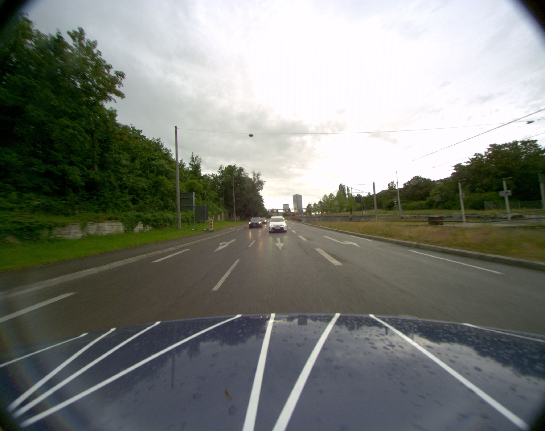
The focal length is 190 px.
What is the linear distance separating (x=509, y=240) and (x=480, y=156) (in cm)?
6377

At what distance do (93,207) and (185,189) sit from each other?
14.4 m

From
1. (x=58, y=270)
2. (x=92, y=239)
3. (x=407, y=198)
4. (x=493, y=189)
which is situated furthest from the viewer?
(x=407, y=198)

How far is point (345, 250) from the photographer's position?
8.94m

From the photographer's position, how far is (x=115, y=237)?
43.0 feet

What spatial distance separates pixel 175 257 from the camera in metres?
8.69

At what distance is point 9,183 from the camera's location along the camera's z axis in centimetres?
1067

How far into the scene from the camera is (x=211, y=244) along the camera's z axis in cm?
1280

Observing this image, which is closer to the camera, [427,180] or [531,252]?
[531,252]

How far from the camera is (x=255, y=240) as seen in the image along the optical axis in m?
13.8

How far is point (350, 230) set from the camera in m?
17.1

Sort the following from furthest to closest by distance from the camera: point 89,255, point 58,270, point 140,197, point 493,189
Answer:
point 493,189 → point 140,197 → point 89,255 → point 58,270

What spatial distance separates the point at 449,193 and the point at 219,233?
6354 centimetres

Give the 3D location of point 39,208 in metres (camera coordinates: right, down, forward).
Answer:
(-14.62, -0.59, 11.95)

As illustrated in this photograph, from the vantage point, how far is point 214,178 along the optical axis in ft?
180

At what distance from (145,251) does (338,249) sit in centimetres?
963

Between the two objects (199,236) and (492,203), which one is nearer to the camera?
(199,236)

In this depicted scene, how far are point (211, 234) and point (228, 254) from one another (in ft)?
34.6

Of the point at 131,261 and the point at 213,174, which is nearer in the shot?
the point at 131,261

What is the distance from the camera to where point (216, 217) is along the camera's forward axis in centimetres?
3894

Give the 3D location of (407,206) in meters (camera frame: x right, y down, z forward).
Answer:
(45.78, -3.69, 65.62)

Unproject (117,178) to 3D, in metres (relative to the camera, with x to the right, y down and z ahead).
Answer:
(-14.32, -3.60, 17.53)

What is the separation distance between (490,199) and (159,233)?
193 feet
